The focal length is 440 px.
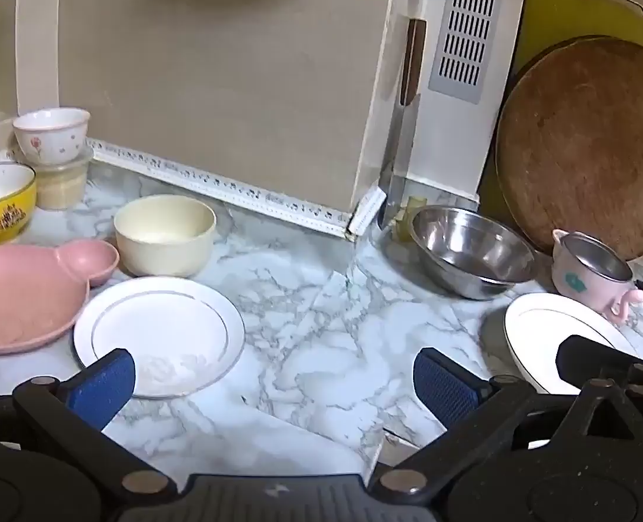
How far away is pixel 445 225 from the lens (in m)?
0.601

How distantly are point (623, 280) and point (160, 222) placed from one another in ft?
2.073

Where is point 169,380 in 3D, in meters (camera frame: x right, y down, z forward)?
(-0.123, 0.099, 0.337)

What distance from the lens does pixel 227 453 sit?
0.297 m

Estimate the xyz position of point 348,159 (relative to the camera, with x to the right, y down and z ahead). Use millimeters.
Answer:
(30, -108, 462)

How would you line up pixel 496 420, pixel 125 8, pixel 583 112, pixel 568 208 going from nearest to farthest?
1. pixel 496 420
2. pixel 125 8
3. pixel 583 112
4. pixel 568 208

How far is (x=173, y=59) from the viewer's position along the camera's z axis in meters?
0.470

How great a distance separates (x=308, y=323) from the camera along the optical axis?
439 mm

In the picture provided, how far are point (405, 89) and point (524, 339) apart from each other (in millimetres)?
338

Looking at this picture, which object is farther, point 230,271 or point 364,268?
point 364,268

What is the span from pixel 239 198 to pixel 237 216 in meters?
0.023

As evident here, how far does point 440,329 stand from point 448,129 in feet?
1.076

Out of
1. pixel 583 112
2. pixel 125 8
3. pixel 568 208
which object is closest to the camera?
pixel 125 8

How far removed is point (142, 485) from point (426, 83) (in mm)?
657

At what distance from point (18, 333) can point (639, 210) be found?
2.786 ft

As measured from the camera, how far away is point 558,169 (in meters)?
0.594

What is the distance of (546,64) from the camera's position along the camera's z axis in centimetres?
52.3

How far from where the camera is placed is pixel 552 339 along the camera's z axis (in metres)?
0.470

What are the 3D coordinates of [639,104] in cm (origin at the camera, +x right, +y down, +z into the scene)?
(48.2, -22.2, 49.7)

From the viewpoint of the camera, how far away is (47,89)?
531 mm

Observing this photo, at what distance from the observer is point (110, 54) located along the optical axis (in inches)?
19.40

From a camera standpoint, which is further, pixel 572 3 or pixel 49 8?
pixel 572 3
